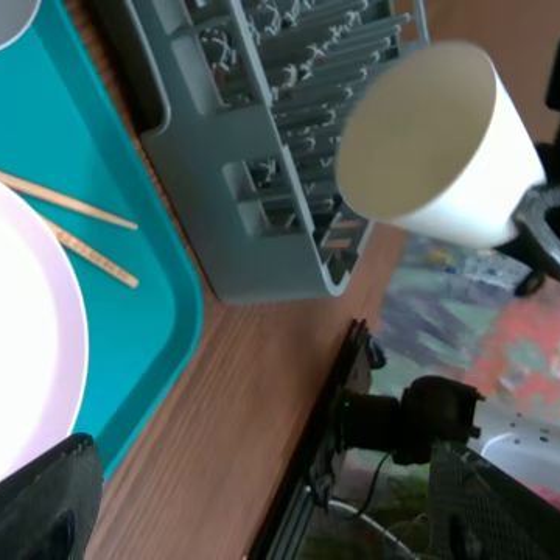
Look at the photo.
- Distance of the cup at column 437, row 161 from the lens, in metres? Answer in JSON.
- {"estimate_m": 0.204}
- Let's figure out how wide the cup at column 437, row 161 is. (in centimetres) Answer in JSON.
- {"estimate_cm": 9.1}
